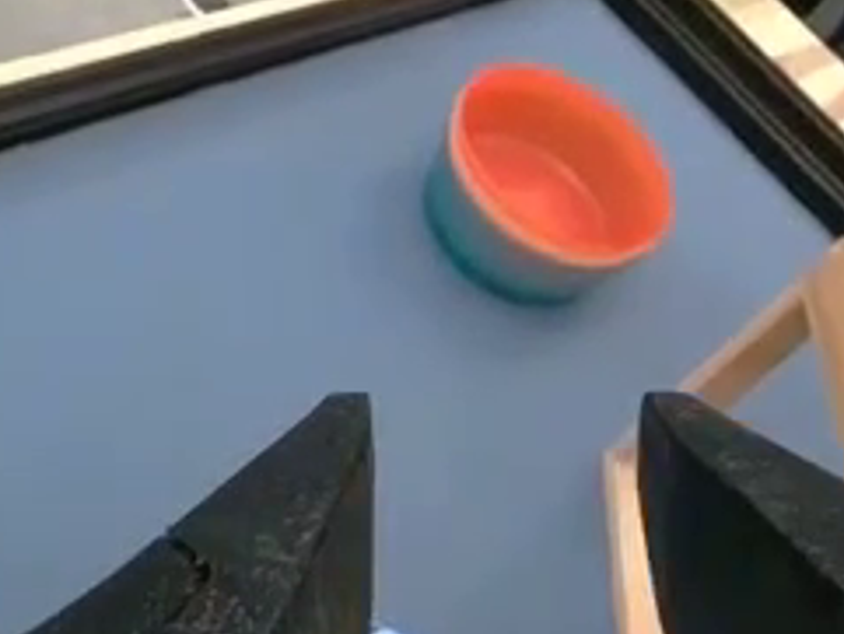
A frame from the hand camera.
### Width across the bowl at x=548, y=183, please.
11.6 centimeters

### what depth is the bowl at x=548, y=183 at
60.5 centimeters

